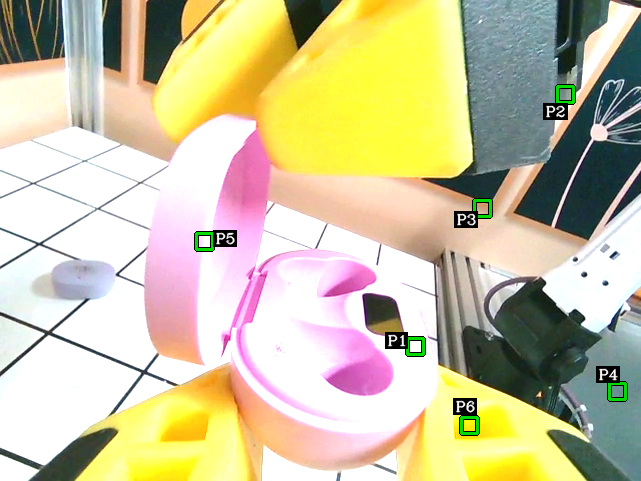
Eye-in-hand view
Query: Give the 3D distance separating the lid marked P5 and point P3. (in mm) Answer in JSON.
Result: {"value_mm": 708}
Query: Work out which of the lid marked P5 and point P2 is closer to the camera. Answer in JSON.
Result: {"value": "lid marked P5"}
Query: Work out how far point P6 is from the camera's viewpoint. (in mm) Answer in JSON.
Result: {"value_mm": 69}
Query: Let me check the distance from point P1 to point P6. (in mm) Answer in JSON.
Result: {"value_mm": 16}
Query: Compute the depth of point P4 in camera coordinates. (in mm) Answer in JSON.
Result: {"value_mm": 551}
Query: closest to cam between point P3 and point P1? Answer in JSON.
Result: {"value": "point P1"}
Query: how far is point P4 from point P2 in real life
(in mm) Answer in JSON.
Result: {"value_mm": 612}
